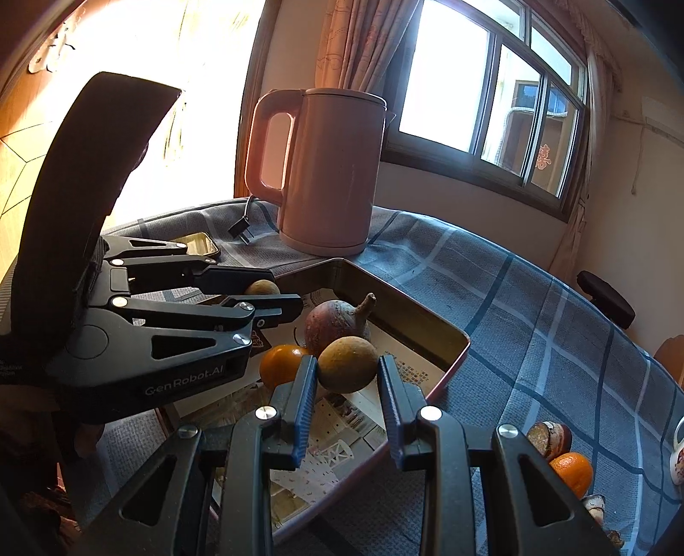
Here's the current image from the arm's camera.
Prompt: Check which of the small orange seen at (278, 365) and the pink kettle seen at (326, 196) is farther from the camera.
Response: The pink kettle

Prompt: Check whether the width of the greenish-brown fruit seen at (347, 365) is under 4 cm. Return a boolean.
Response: True

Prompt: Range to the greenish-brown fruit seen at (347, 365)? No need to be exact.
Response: About 4 in

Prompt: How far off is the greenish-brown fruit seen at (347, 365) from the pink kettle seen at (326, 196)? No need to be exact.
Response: About 11 in

